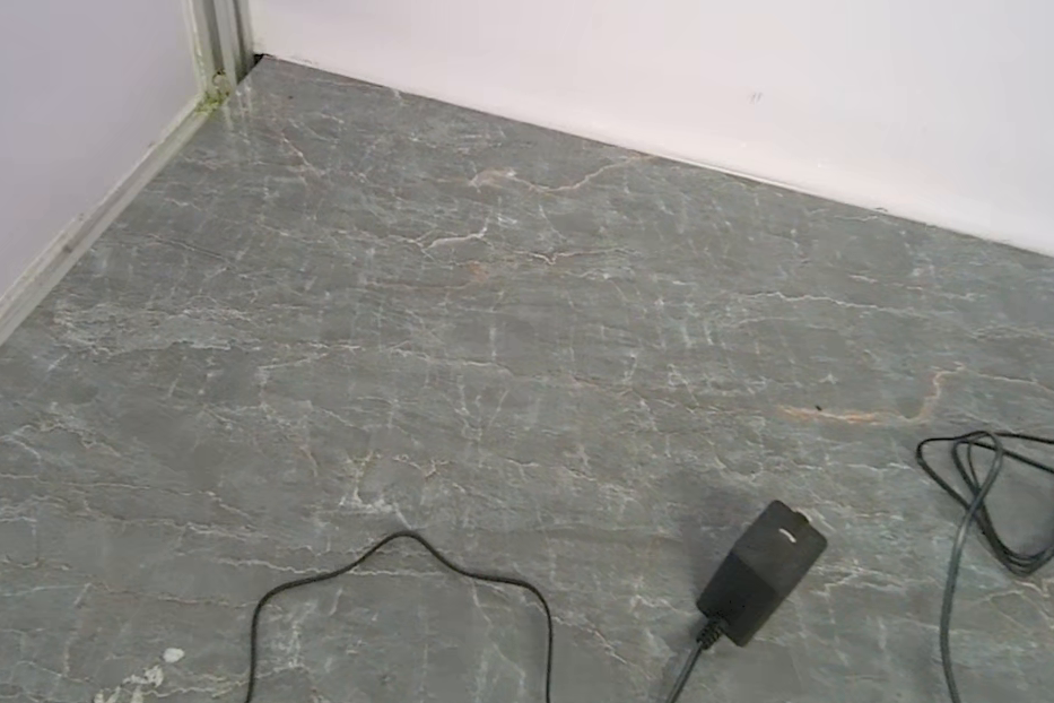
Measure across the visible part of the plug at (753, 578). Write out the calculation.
Actual size ≈ 5.7 cm
Endpoints: (717, 625), (804, 515)
Size in pixels = √((804 − 717)² + (625 − 515)²) = 140 px
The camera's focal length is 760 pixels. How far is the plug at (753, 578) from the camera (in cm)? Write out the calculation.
Depth = focal length × actual size / size in pixels = 760 × 5.7 / 140 = 30.9 cm
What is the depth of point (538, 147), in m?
0.542
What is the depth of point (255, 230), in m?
0.466
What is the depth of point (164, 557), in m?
0.333
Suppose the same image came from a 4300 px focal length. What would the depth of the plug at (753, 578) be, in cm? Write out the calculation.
Depth = focal length × actual size / size in pixels = 4300 × 5.7 / 140 = 175.1 cm
